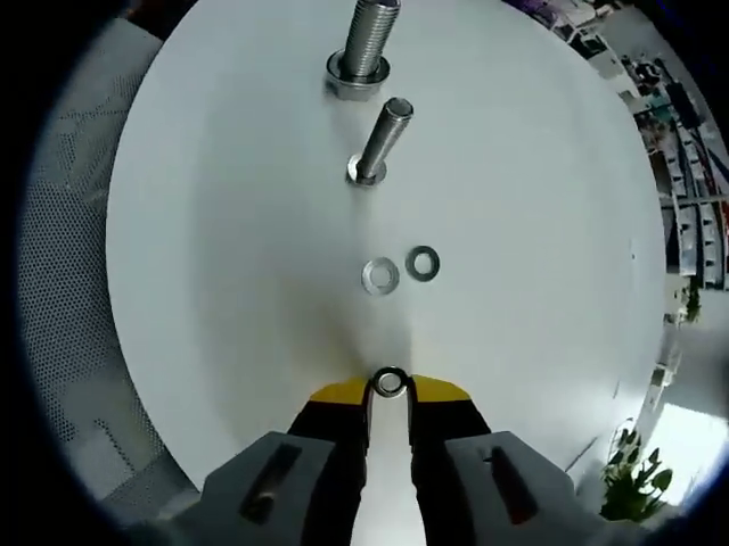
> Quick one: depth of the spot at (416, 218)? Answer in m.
Roughly 0.129 m.
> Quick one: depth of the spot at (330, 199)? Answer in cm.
Approximately 11.8 cm.
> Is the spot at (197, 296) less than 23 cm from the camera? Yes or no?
Yes
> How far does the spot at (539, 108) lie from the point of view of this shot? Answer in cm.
15.9 cm or so.
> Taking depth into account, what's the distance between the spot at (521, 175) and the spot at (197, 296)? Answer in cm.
Straight line: 22.8 cm.
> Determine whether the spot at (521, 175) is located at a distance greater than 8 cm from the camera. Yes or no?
Yes
